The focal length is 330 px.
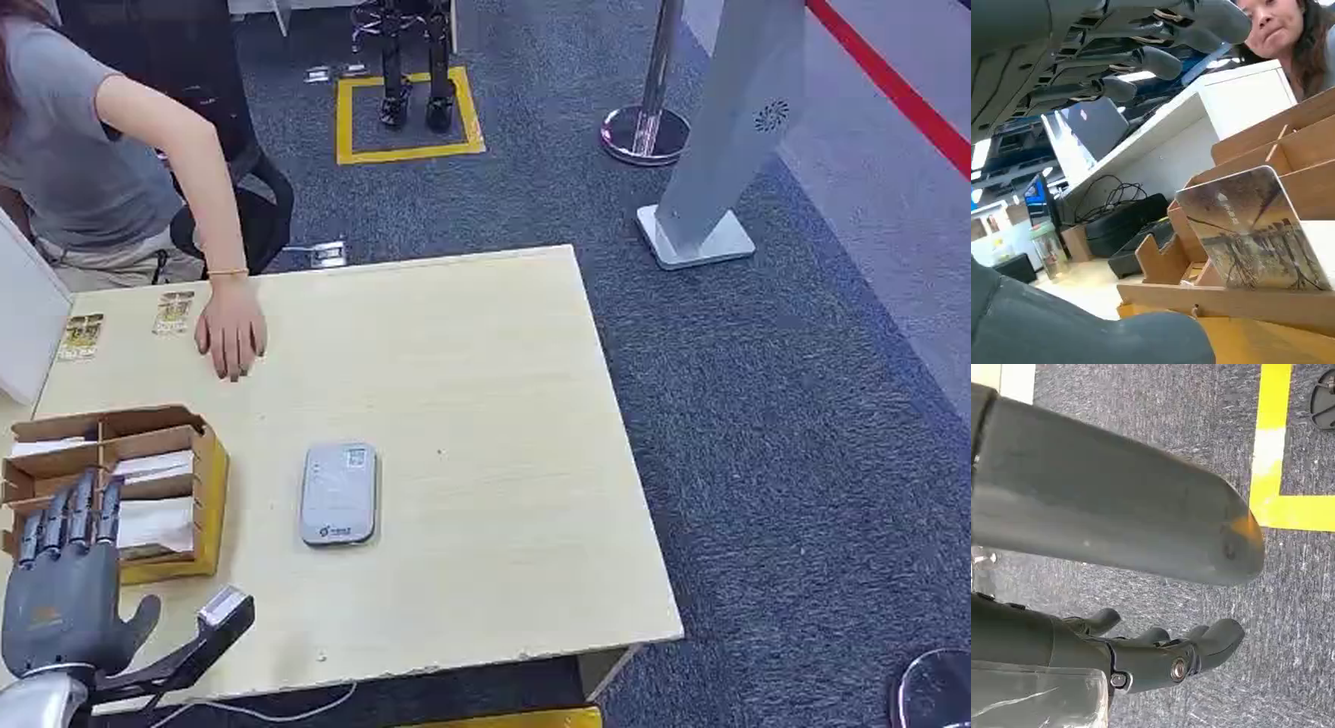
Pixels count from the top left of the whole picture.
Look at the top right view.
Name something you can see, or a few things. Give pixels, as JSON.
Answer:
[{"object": "picture card", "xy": [1255, 236]}]

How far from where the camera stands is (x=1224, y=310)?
145 millimetres

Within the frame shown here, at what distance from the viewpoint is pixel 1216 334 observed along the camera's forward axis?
0.150 meters

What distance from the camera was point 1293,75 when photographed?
66.1 cm

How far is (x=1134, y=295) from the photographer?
217mm

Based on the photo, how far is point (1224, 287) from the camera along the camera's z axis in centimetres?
14.3

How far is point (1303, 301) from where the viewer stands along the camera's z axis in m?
0.108

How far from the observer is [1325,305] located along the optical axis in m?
0.101

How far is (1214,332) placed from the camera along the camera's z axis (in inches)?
5.93
